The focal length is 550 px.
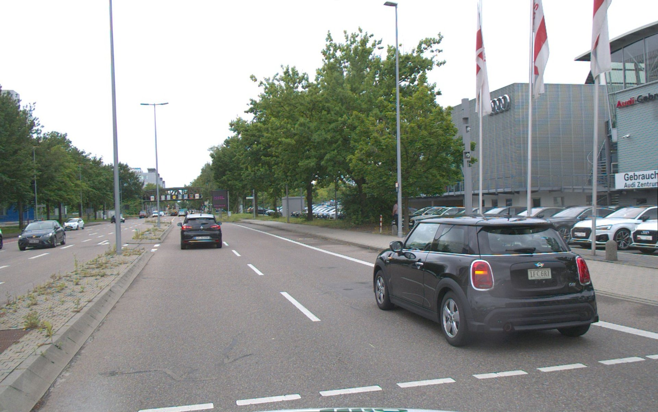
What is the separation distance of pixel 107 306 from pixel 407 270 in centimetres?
489

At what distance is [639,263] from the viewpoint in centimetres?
1269

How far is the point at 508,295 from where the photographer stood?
5.46 meters

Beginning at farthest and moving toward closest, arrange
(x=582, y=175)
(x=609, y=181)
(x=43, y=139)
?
(x=43, y=139)
(x=582, y=175)
(x=609, y=181)

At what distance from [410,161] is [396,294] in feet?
67.0

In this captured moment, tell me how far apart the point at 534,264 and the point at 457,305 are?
89cm

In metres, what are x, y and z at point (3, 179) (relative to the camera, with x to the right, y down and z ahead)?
(-30.05, -2.00, 50.26)

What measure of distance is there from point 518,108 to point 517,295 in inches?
1895

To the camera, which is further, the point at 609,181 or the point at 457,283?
the point at 609,181

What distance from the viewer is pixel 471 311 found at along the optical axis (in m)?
5.84

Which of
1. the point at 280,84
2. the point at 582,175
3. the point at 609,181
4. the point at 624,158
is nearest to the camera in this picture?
the point at 280,84

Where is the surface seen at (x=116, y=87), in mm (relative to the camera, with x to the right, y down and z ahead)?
(-7491, -3766, 18973)

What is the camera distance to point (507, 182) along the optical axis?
5192cm

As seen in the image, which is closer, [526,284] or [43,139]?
[526,284]

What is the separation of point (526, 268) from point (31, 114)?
86.6m

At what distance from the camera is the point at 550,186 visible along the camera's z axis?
49231 millimetres

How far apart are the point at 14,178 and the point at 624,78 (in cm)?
5816

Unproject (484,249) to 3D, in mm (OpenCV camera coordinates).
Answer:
(1662, 494, 6138)

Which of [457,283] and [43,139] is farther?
[43,139]

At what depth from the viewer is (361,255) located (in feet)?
63.6

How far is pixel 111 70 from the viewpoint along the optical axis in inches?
745

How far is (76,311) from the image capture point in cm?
796

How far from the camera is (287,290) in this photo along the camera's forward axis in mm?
11159
